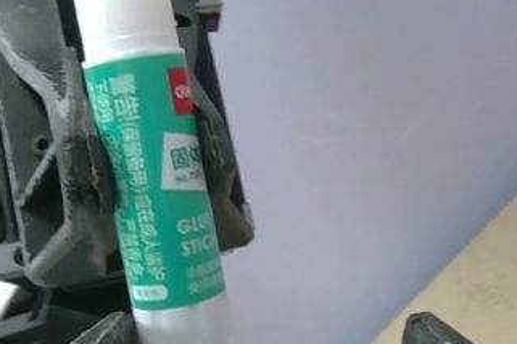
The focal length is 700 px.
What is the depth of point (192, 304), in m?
0.14
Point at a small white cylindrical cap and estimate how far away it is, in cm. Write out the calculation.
Location: (126, 13)
Edges: (77, 22), (172, 2)
Size in the image = √((172 - 77)² + (22 - 2)²) = 97 px
True size ≈ 1.9 cm
Distance from the camera = focal length · true size / size in the image = 700 · 1.9 / 97 = 13.7 cm
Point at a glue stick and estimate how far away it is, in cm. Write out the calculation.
Location: (139, 89)
Edges: (114, 174), (201, 156)
Size in the image = √((201 - 114)² + (174 - 156)²) = 89 px
True size ≈ 1.7 cm
Distance from the camera = focal length · true size / size in the image = 700 · 1.7 / 89 = 13.4 cm
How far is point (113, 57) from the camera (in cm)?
13.3
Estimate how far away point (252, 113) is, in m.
0.71
